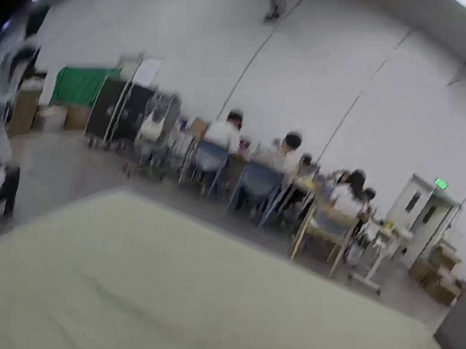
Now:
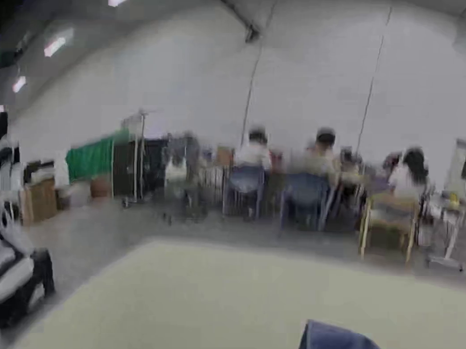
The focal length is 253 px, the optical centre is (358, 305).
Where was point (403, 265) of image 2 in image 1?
[327, 275]
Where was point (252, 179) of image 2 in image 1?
[215, 158]
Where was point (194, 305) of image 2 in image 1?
[152, 250]
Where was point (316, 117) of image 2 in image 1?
[293, 116]
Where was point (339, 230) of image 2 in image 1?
[278, 229]
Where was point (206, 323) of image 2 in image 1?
[161, 265]
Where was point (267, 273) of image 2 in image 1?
[211, 243]
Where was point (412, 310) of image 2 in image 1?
[315, 299]
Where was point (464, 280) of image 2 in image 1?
[378, 300]
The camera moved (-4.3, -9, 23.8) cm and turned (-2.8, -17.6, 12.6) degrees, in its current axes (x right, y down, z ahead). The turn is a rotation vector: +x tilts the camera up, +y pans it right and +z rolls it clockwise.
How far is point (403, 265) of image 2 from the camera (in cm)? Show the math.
Match in image 1: (327, 275)
Lens distortion: small
Without the rotation = (327, 275) rotated by (2.8, 17.6, -12.6) degrees = (398, 261)
Shift in x = 398 − 403 = -5 px, too small to triangulate
Depth by eye ≈ 268.2 cm
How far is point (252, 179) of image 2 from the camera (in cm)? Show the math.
Match in image 1: (215, 158)
Lens distortion: too large to triangulate
Depth by eye ≈ 258.8 cm
